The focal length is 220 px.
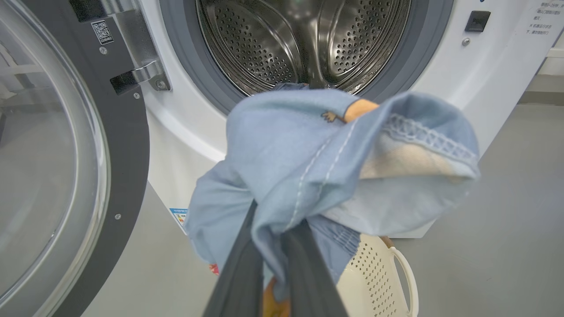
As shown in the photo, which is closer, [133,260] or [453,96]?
[453,96]

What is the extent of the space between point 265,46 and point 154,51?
0.369m

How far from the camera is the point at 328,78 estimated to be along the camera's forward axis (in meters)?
0.605

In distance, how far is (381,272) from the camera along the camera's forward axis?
1.206ft

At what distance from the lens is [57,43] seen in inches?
6.31

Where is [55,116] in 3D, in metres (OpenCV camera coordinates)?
(-0.199, -0.034, 0.183)

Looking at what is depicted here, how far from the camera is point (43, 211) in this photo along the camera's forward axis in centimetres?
19.4

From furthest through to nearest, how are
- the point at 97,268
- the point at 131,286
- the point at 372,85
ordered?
the point at 131,286 → the point at 372,85 → the point at 97,268

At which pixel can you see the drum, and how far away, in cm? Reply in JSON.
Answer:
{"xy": [265, 48], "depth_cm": 57.1}

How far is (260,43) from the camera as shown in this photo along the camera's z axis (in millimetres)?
563

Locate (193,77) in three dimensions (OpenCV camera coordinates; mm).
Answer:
(-111, -99, 278)

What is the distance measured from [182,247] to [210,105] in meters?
0.379

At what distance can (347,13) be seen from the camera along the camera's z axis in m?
0.515

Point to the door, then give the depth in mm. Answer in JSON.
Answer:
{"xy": [127, 154], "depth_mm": 239}

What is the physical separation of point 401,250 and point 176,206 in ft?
1.611

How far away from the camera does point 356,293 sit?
1.359 feet

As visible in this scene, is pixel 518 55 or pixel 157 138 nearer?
pixel 518 55

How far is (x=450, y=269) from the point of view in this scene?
17.13 inches

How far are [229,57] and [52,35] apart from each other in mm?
466
